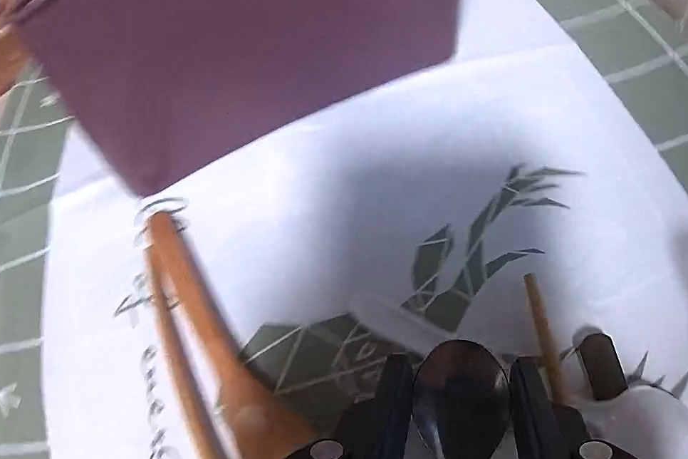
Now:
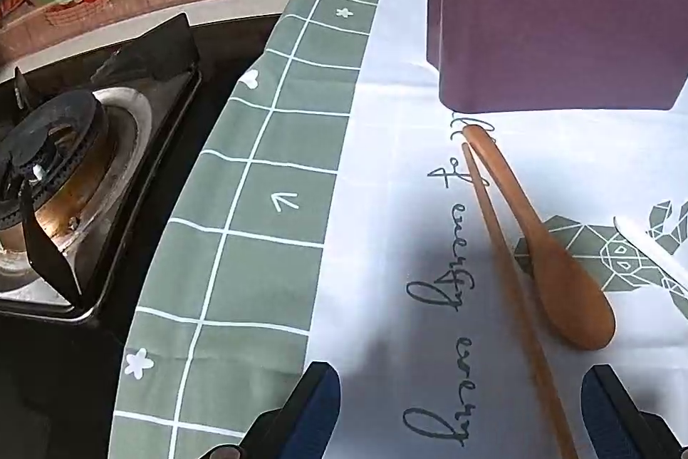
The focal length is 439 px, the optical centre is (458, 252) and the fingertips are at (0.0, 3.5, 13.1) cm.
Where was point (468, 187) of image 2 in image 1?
[154, 317]
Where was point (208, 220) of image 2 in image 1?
out of view
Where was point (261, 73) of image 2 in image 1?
out of view
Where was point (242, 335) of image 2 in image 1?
out of view
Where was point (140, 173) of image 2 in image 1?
out of view
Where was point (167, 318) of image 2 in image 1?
out of view
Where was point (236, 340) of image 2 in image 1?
out of view
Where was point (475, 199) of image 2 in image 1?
[160, 336]
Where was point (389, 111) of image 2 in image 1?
[82, 226]
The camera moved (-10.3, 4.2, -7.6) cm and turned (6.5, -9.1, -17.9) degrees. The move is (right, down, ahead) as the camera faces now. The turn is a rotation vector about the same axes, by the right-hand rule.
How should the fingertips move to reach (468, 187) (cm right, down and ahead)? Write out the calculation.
Match in image 1: (154, 317)
Lens distortion: too large to triangulate
Estimated depth ≈ 22.8 cm
Right of the camera = (x − centre x) × depth ÷ focal length = (468 − 458) × 22.8 ÷ 439 = 0.5 cm
Down from the camera = (y − centre y) × depth ÷ focal length = (187 − 252) × 22.8 ÷ 439 = -3.4 cm
Offset = (right, down, depth) − fingertips = (0.5, -3.4, 22.8) − (0.0, 3.5, 13.1) = (0.5, -6.9, 9.7) cm
Would the fingertips close on that exact spot? no
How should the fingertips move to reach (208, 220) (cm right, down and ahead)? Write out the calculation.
Match in image 1: out of view, so can't triangulate
Estimated depth ≈ 18.6 cm
Right of the camera ≈ -12.0 cm
Down from the camera ≈ -1.5 cm
Offset = (right, down, depth) − fingertips = (-12.0, -1.5, 18.6) − (0.0, 3.5, 13.1) = (-12.0, -5.0, 5.5) cm
Would the fingertips close on that exact spot? no
